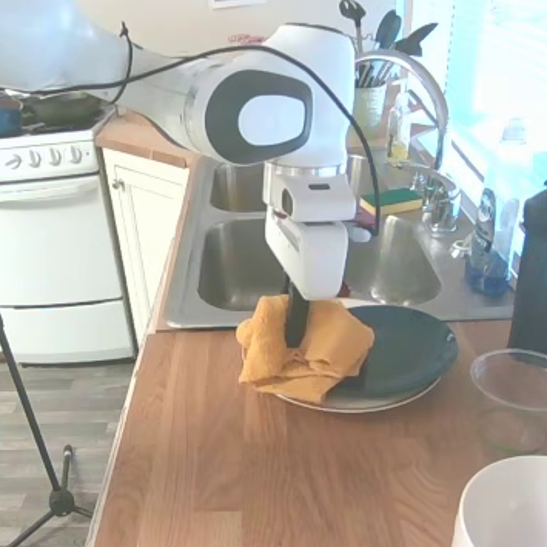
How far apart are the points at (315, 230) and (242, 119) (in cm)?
13.0
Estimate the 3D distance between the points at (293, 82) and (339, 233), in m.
0.149
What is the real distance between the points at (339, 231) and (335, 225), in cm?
0.9
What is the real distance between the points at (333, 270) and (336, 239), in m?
0.031
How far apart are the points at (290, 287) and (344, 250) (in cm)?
11.4
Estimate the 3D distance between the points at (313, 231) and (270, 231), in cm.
17.0
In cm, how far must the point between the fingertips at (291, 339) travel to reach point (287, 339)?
1.5
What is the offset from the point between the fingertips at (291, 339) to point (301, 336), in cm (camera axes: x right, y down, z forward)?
0.9, -0.4, -1.4
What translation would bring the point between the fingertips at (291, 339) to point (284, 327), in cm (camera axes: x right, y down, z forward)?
-1.0, -1.5, -0.6
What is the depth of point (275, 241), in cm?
73.9
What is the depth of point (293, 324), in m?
0.722
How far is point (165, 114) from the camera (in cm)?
63.5
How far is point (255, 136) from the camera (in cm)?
55.6
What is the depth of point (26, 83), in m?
0.482
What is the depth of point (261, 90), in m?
0.540
